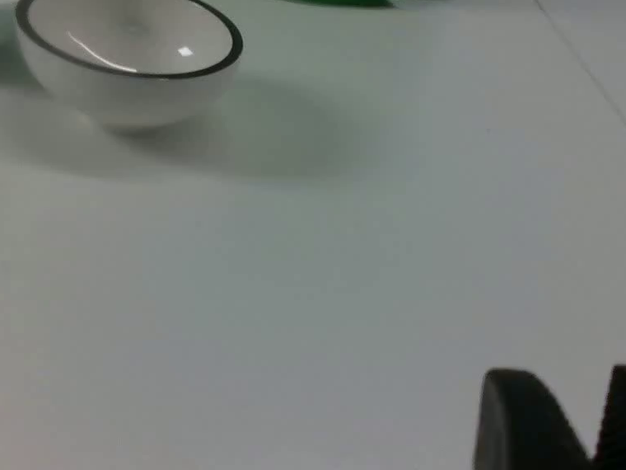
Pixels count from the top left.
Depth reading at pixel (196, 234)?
I'd say 35 cm.

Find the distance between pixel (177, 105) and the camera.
Approximately 37 cm.

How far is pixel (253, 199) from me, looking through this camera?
I'd estimate 38 cm.

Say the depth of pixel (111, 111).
I'd say 36 cm.

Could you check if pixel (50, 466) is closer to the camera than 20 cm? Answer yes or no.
No

